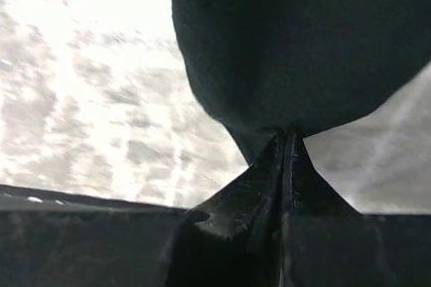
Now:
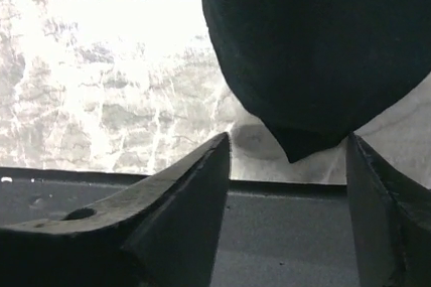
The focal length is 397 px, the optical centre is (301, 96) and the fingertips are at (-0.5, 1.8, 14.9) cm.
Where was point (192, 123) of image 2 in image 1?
[210, 163]
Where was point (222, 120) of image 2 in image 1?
[237, 162]
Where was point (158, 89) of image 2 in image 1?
[180, 131]
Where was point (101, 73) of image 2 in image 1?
[127, 113]
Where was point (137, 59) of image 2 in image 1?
[161, 104]
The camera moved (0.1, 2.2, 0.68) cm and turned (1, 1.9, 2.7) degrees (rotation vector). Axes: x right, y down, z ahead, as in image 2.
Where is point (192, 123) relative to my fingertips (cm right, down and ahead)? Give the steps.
Match in image 1: (210, 163)
Lens distortion: small
Without the rotation = (210, 163) rotated by (-1, -1.9, -2.7) degrees = (199, 175)
Parallax in y = 175 - 123 = 52 px
Pixels from centre = 175 - 96 = 79 px
Depth = (focal length · move down - pixels from centre · move ahead) / parallax = (397 · 2.2 - 79 · 0.68) / 52 = (873.4 - 53.72) / 52 = 819.68 / 52 = 15.8 cm
Right of the camera = (x - centre x) · depth / focal length = (192 - 301) · 15.8 / 397 = -4.3 cm
Down from the camera = (y - centre y) · depth / focal length = (123 - 96) · 15.8 / 397 = 1.1 cm
From the fingertips = (right, down, depth) - fingertips = (-4.3, 1.1, 15.8) - (-0.5, 1.8, 14.9) = (-3.8, -0.7, 0.9) cm
Would closing now pinch that exact spot? maybe
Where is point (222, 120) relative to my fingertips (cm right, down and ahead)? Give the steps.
Match in image 1: (237, 162)
Lens distortion: small
Without the rotation = (237, 162) rotated by (-1, -1.9, -2.7) degrees = (227, 173)
Parallax in y = 173 - 120 = 53 px
Pixels from centre = 173 - 96 = 77 px
Depth = (focal length · move down - pixels from centre · move ahead) / parallax = (397 · 2.2 - 77 · 0.68) / 53 = (873.4 - 52.36) / 53 = 821.04 / 53 = 15.5 cm
Right of the camera = (x - centre x) · depth / focal length = (222 - 301) · 15.5 / 397 = -3.1 cm
Down from the camera = (y - centre y) · depth / focal length = (120 - 96) · 15.5 / 397 = 0.9 cm
From the fingertips = (right, down, depth) - fingertips = (-3.1, 0.9, 15.5) - (-0.5, 1.8, 14.9) = (-2.6, -0.9, 0.6) cm
Would closing now pinch that exact spot? maybe
